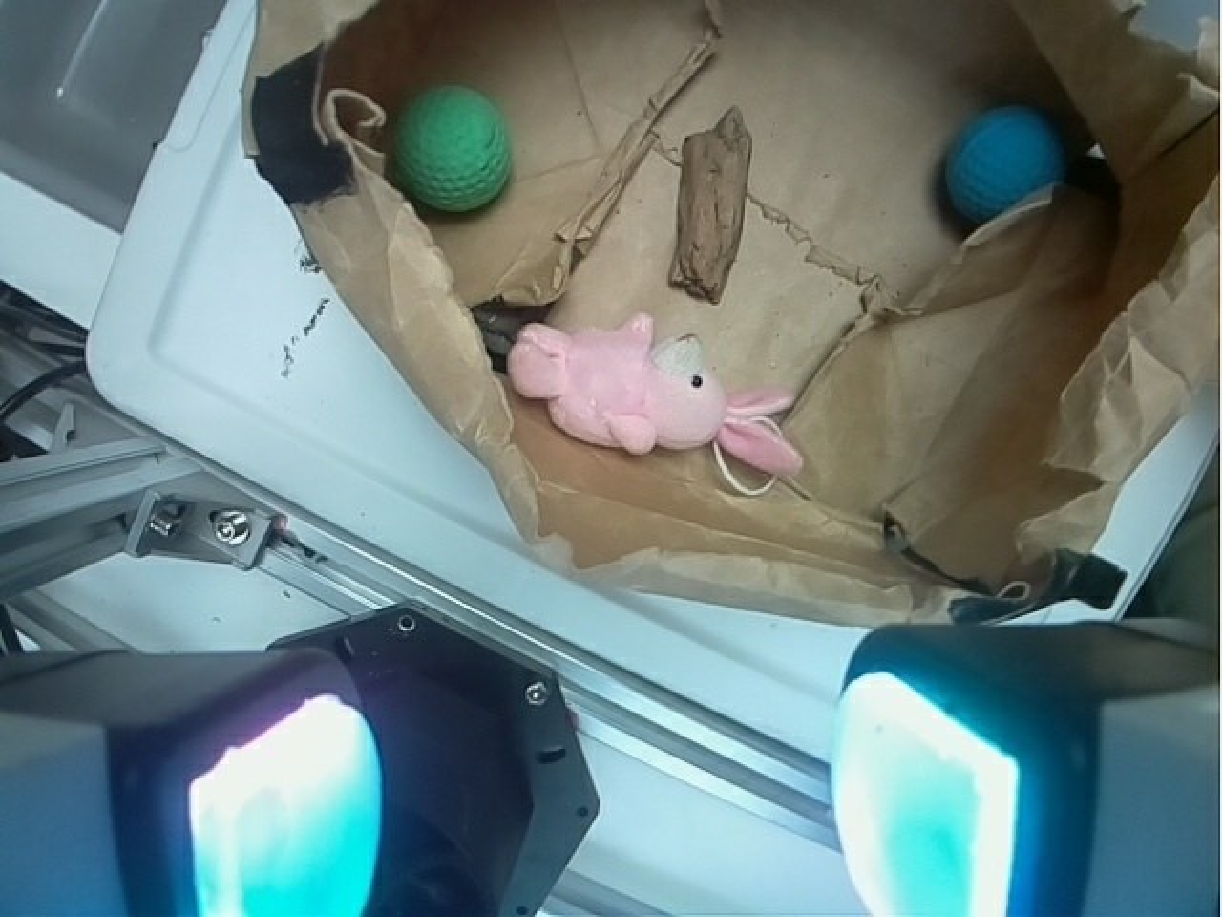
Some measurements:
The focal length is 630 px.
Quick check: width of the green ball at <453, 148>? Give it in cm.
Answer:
3.8 cm
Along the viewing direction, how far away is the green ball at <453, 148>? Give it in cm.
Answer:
19.7 cm
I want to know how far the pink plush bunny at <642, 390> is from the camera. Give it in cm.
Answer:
21.4 cm
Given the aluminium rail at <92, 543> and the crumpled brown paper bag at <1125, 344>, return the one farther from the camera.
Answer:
the aluminium rail
